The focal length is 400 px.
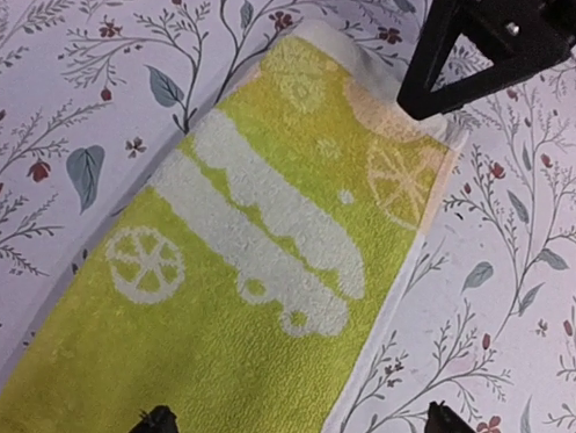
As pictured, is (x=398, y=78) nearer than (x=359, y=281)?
No

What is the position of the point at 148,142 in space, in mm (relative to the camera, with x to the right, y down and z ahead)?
(-67, -36, 181)

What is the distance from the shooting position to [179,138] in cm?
18.5

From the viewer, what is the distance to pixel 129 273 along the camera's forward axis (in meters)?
0.145

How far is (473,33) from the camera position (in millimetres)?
164

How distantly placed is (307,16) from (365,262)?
0.542ft

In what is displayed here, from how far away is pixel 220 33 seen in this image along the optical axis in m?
0.216

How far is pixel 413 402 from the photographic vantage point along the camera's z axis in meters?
0.160

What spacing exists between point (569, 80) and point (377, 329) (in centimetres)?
31.4

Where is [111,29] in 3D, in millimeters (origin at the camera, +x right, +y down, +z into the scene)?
(-105, -111, 202)

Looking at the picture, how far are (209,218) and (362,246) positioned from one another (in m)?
0.068

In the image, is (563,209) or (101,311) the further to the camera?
(563,209)

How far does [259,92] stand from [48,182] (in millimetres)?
109

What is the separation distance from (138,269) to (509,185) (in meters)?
0.214

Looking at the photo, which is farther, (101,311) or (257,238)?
(257,238)

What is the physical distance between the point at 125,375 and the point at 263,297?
0.063 m

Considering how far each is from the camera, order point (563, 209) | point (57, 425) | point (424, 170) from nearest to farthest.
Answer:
point (57, 425) < point (424, 170) < point (563, 209)

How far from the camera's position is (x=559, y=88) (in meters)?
0.280

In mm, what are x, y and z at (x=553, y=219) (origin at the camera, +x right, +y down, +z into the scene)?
(174, 1, 219)

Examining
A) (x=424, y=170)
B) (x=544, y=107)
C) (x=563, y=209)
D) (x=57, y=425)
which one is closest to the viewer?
(x=57, y=425)

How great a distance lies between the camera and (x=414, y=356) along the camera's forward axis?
0.168 m

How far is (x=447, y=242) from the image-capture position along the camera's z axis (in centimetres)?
19.5

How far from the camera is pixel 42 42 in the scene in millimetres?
190
